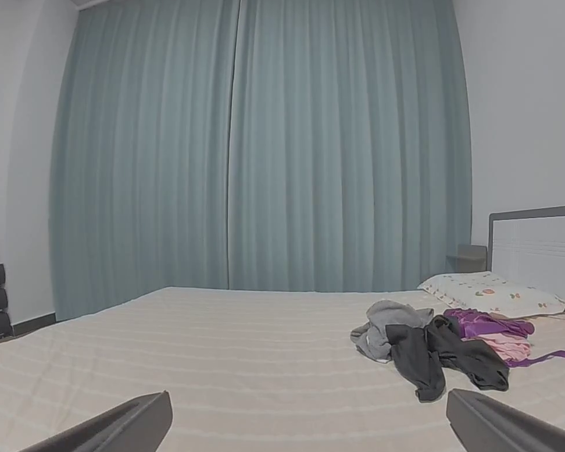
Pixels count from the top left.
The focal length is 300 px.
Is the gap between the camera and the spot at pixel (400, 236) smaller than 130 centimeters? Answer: No
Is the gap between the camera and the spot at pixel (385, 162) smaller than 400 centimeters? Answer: Yes
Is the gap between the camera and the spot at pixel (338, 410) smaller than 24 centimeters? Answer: No
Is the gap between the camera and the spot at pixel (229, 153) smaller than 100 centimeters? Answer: No
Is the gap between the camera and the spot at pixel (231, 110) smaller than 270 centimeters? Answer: Yes
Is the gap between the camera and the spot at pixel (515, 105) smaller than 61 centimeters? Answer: No
